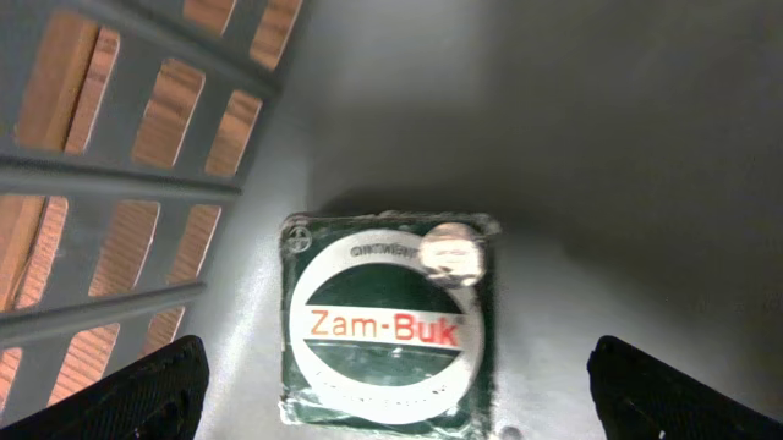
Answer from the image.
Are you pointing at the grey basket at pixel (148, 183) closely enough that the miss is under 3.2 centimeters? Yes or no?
no
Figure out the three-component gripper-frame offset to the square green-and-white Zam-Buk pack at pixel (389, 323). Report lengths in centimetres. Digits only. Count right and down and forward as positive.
(0.0, -0.1, 1.2)
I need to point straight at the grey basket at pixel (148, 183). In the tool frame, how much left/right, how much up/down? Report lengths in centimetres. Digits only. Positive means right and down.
(-6.0, -3.7)
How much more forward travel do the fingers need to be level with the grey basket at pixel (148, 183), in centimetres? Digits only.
2.1
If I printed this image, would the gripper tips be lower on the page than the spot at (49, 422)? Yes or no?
no
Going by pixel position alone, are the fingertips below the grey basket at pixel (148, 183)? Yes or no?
yes
